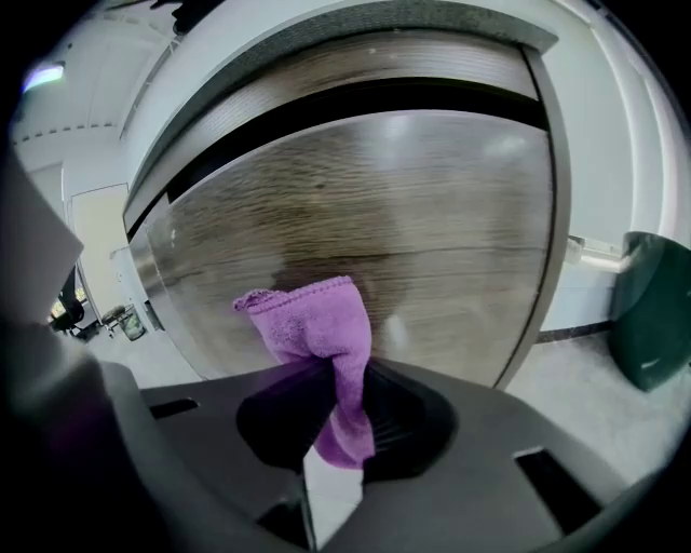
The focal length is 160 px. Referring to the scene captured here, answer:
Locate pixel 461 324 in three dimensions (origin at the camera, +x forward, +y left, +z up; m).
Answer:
(0.098, -0.079, -0.033)

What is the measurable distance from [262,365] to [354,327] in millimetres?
118

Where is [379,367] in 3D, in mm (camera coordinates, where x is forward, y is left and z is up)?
(87, -19, -53)

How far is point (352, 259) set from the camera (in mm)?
92

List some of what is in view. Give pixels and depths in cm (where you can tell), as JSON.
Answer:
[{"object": "green bin", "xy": [649, 320]}, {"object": "cloth", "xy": [316, 323], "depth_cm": 9.5}]

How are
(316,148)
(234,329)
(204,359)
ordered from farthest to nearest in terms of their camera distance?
1. (204,359)
2. (234,329)
3. (316,148)

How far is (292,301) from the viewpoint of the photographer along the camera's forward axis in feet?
0.317

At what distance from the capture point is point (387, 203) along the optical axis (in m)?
0.078

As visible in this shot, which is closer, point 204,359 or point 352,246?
point 352,246

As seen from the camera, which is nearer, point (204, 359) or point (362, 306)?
point (362, 306)

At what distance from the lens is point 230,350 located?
144 mm

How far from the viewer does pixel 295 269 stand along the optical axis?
3.88 inches

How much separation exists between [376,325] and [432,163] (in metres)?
0.101

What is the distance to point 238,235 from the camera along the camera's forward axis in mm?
96

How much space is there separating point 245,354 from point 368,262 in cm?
15.3

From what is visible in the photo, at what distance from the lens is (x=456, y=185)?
70mm

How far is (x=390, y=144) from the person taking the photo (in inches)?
2.66
